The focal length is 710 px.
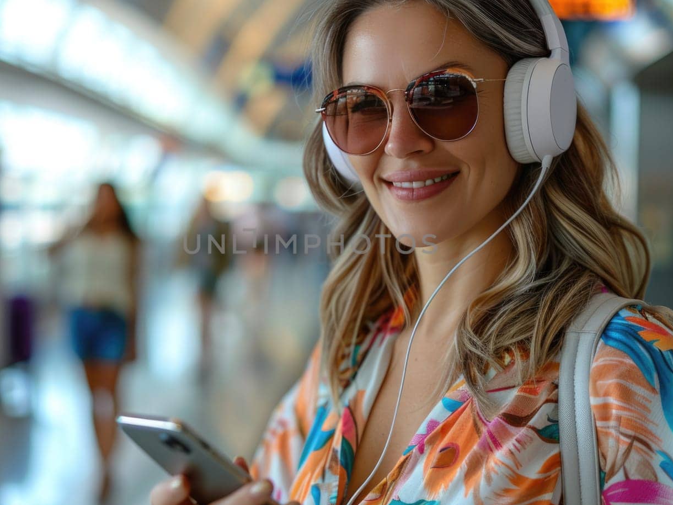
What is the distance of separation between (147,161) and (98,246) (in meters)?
22.1

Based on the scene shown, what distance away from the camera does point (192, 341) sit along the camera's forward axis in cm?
1082

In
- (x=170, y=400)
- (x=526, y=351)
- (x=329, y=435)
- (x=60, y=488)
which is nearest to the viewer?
(x=526, y=351)

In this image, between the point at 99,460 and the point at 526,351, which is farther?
the point at 99,460

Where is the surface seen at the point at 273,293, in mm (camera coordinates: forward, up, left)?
(16659, -968, 1482)

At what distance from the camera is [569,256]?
4.26 ft

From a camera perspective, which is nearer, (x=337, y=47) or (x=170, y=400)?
(x=337, y=47)

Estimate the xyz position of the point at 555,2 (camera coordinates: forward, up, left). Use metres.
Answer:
(4.25, 1.48, -1.29)

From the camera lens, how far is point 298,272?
2211cm

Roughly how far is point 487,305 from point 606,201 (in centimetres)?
33

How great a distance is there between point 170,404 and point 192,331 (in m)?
4.95

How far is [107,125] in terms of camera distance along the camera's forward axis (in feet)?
69.4

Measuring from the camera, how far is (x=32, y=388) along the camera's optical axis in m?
7.85

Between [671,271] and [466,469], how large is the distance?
24.2 feet

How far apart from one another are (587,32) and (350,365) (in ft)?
21.0

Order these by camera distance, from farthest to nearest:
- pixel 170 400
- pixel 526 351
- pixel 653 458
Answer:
1. pixel 170 400
2. pixel 526 351
3. pixel 653 458

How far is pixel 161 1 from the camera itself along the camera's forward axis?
19144 mm

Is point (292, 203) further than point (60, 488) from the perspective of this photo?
Yes

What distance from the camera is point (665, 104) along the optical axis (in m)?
7.35

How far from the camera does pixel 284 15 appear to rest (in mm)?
26233

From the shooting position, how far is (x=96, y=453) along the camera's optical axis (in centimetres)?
571

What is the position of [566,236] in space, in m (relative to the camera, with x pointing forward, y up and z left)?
(1.33, 0.03, -0.42)

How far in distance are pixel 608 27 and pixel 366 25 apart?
6.15 meters
